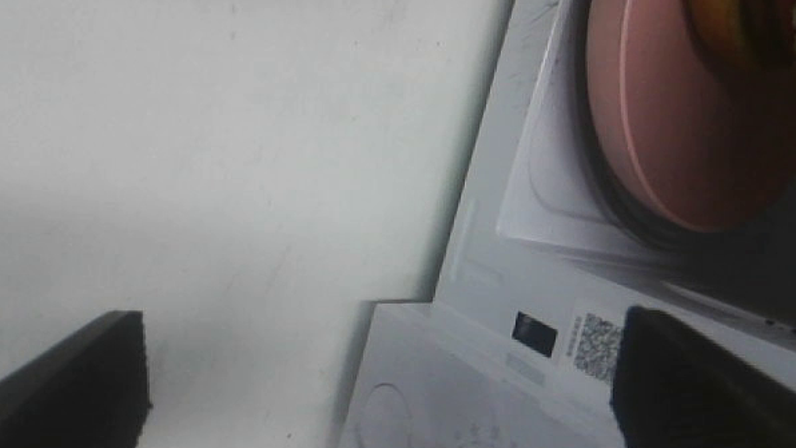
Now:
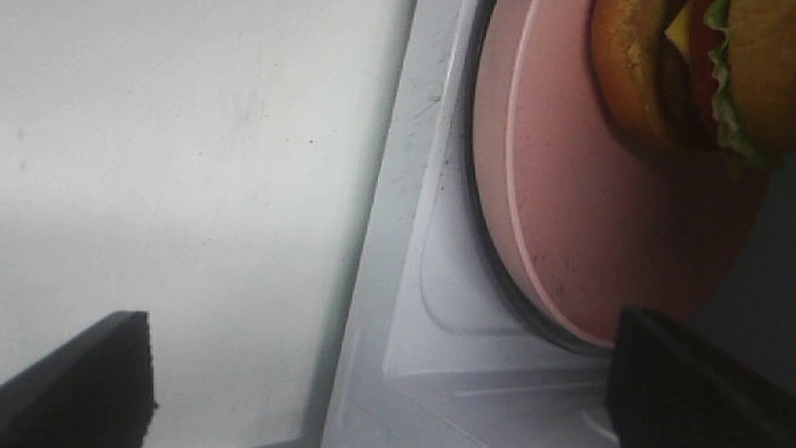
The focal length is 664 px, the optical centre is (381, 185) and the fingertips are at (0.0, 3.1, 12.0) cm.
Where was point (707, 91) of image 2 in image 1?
[789, 2]
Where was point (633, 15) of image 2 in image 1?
out of view
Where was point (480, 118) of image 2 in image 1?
[597, 16]
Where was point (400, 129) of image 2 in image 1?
[517, 32]
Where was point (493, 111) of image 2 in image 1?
[612, 6]
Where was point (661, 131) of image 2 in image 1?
[743, 46]
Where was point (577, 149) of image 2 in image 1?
[666, 63]
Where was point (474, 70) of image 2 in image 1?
out of view
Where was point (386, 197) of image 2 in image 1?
[502, 90]
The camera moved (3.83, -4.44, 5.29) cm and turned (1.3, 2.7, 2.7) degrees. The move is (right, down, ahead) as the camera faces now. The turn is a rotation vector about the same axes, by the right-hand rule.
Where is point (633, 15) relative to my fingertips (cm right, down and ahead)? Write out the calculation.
Match in image 1: out of view, so can't triangulate
Estimated depth ~ 26.1 cm
Right of the camera = (x - centre x) * depth / focal length = (633 - 381) * 26.1 / 664 = 9.9 cm
Down from the camera = (y - centre y) * depth / focal length = (15 - 185) * 26.1 / 664 = -6.7 cm
From the fingertips = (right, down, depth) - fingertips = (9.9, -6.7, 26.1) - (0.0, 3.1, 12.0) = (9.9, -9.8, 14.1) cm
Between the fingers? no
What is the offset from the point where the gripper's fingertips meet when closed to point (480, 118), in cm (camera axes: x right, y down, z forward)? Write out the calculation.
Match in image 1: (597, 16)
Lens distortion: small
Without the rotation = (597, 16) rotated by (-1.3, -2.7, -2.7) degrees = (554, 25)
Shift in y = 25 - 118 = -93 px
Pixels from centre = 25 - 185 = -160 px
Depth = (focal length * move down - pixels from centre * move ahead) / shift = (664 * (-4.44) - (-160) * 5.29) / (-93) = (-2948.16 - (-846.4)) / (-93) = -2101.76 / (-93) = 22.6 cm
Right of the camera = (x - centre x) * depth / focal length = (480 - 381) * 22.6 / 664 = 3.4 cm
Down from the camera = (y - centre y) * depth / focal length = (118 - 185) * 22.6 / 664 = -2.3 cm
From the fingertips = (right, down, depth) - fingertips = (3.4, -2.3, 22.6) - (0.0, 3.1, 12.0) = (3.4, -5.4, 10.6) cm
Between the fingers? no
